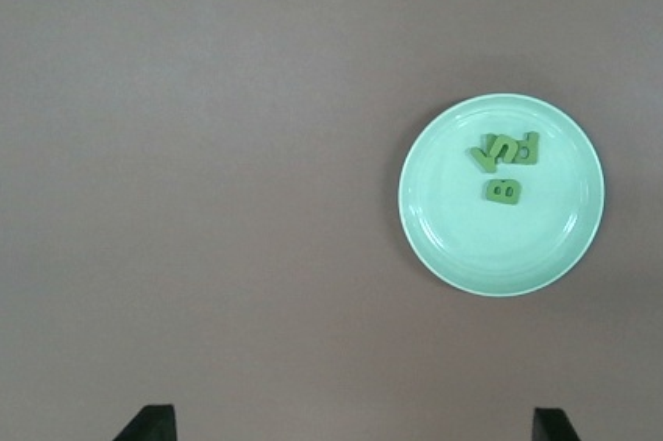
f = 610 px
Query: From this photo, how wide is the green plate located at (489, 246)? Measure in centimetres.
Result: 19.8 cm
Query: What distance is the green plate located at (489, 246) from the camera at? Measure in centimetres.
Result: 61.8 cm
